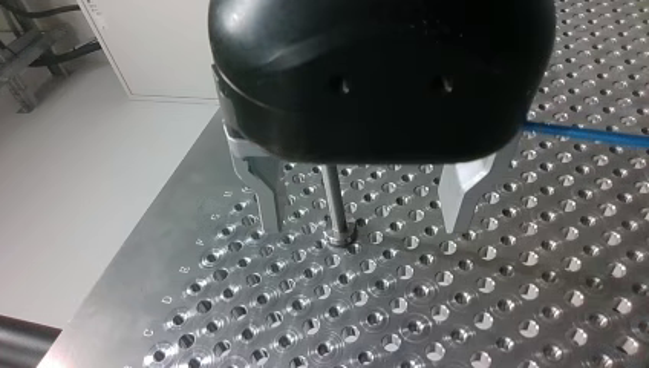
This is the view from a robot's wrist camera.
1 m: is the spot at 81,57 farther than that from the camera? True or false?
True

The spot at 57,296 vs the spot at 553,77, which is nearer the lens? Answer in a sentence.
Of the spot at 553,77 and the spot at 57,296, the one nearer the lens is the spot at 553,77.

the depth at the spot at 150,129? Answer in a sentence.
Along the camera's viewing axis, the spot at 150,129 is 1.58 m out.

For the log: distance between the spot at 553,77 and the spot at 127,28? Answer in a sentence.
The Euclidean distance from the spot at 553,77 to the spot at 127,28 measures 1.45 m.

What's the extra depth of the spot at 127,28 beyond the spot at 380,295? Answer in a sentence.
From the camera, the spot at 127,28 is more distant than the spot at 380,295 by 1.23 m.

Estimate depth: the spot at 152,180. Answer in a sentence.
The distance between the lens and the spot at 152,180 is 1.41 m.

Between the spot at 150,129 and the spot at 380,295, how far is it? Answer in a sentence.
The spot at 380,295 and the spot at 150,129 sit about 1.51 m from each other.

